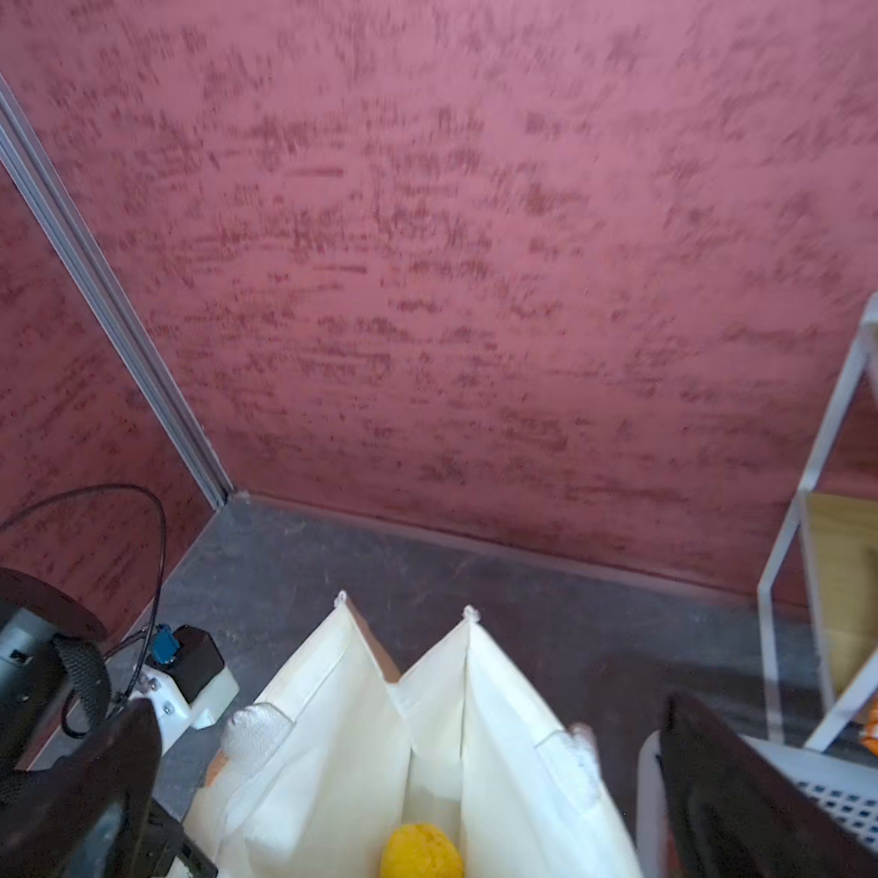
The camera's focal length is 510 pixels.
(1) Teleop question: on the wrist feed, do I drive up or down to aim at the yellow fruit @ (421, 868)? Answer in JSON.
Solution: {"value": "down"}
(2) gripper to the cream grocery bag @ (361, 748): go left or go right? Answer in JSON.
Solution: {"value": "left"}
(3) How far does the arm still need to advance before the fingertips are even with the yellow fruit @ (421, 868) (millimeters)? Answer in JSON.
Solution: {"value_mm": 164}
(4) Where does the yellow fruit @ (421, 868) sit laterally compared with the fingertips (millimeters)? Answer in JSON. Use signs: + is right.
Solution: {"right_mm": 19}
(5) How far away along the pointing direction is the cream grocery bag @ (361, 748) from the gripper fingertips (millimeters)? Answer in JSON.
Solution: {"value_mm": 195}
